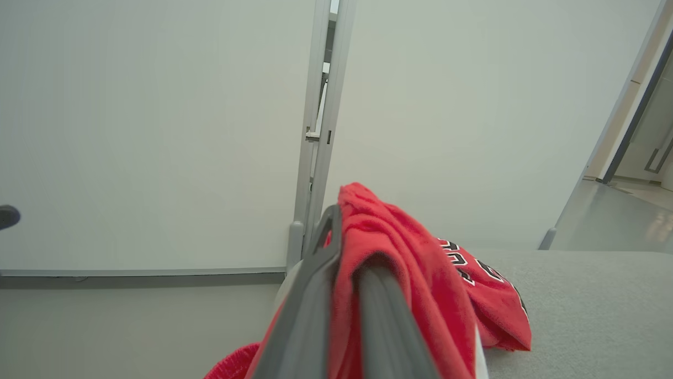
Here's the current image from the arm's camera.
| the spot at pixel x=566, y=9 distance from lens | 0.699 m |
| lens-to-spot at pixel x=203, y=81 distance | 0.579 m |
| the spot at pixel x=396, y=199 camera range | 0.807 m |
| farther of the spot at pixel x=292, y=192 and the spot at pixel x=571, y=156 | the spot at pixel x=571, y=156 |
